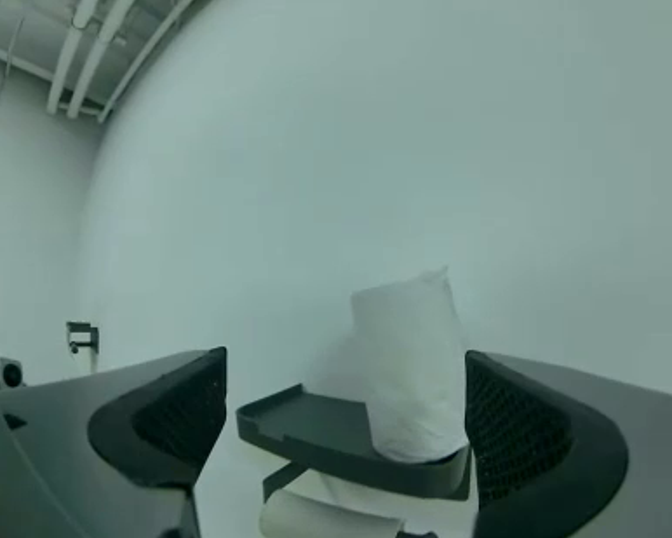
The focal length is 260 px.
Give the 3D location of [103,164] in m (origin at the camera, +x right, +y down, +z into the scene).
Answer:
(-1.415, -0.577, 1.203)

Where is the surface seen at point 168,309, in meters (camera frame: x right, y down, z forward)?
(-0.310, 0.081, 0.446)

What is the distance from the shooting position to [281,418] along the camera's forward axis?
19.8 cm

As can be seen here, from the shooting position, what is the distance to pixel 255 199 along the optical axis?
343 mm

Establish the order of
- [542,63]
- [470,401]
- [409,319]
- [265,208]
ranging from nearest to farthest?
[470,401]
[409,319]
[542,63]
[265,208]

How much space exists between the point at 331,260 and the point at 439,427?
0.585 ft

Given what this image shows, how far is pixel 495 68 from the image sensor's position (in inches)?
7.32

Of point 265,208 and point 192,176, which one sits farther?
point 192,176

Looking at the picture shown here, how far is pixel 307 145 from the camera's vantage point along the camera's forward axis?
302 mm

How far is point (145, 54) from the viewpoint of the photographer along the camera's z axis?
0.97 metres

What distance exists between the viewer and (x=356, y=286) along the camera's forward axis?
250mm

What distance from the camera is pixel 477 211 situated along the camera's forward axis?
0.642ft

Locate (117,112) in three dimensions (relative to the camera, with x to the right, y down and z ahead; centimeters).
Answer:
(-161.1, -107.3, 137.3)

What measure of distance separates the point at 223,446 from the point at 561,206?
1.565 feet

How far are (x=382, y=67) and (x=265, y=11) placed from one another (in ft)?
1.51

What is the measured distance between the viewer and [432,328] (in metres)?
0.14

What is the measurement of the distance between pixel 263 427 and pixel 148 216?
1.997ft

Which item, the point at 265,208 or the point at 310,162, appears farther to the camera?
the point at 265,208

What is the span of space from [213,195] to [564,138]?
18.32 inches

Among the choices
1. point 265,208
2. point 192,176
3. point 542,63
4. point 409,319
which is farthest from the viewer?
point 192,176

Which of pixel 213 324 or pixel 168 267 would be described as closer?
pixel 213 324

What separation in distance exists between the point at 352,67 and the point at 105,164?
5.439 ft

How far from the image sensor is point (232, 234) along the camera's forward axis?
0.36 m
